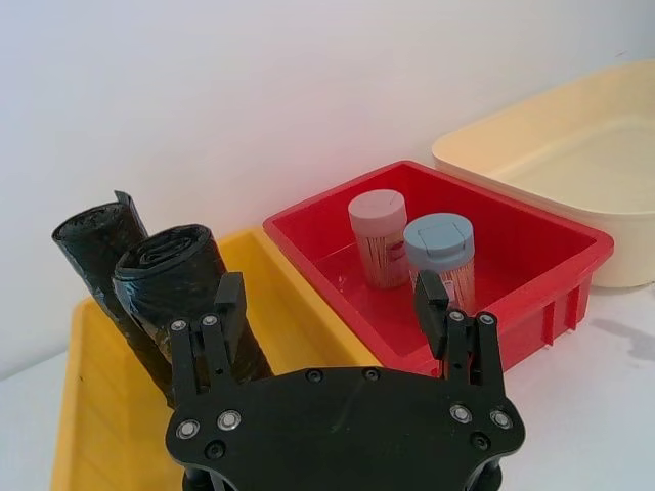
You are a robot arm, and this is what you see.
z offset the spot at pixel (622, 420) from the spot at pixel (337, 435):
15.4 cm
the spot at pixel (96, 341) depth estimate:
35.3 cm
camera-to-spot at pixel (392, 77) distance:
49.0 cm
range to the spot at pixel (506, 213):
35.0 cm
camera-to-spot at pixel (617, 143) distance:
54.1 cm
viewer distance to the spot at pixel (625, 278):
33.2 cm
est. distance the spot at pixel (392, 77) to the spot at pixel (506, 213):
23.9 cm
